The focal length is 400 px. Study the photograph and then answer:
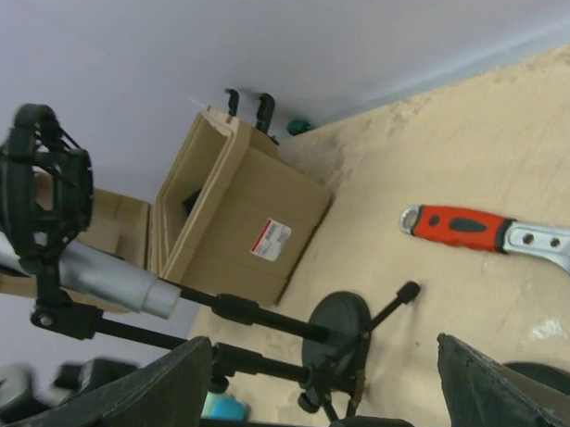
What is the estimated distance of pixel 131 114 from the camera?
31.16 inches

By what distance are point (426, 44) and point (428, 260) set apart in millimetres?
239

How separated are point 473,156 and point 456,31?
142mm

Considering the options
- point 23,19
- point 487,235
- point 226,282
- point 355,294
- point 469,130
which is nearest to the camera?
point 487,235

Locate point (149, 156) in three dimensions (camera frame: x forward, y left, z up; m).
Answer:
(0.813, 0.261, 0.112)

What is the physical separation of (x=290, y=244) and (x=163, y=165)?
429mm

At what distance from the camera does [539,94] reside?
0.30 m

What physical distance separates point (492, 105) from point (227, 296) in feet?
0.92

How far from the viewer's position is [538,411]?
0.07 m

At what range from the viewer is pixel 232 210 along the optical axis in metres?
0.44

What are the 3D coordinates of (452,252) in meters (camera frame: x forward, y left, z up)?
(0.318, -0.138, -0.032)

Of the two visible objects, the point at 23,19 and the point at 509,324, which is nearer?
the point at 509,324

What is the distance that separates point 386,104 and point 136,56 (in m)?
0.47

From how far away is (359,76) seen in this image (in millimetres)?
511

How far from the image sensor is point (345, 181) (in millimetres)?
497

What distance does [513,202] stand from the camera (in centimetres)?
28.7

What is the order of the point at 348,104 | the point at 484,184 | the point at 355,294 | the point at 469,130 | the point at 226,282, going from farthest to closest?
1. the point at 348,104
2. the point at 226,282
3. the point at 355,294
4. the point at 469,130
5. the point at 484,184

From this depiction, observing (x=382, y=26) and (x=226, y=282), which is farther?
(x=226, y=282)

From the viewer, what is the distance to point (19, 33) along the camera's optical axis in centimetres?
71.2

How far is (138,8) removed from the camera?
573mm

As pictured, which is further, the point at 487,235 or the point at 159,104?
the point at 159,104

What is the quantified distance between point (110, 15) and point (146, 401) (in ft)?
2.19

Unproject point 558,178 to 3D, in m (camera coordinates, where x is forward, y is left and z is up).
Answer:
(0.262, -0.190, 0.025)
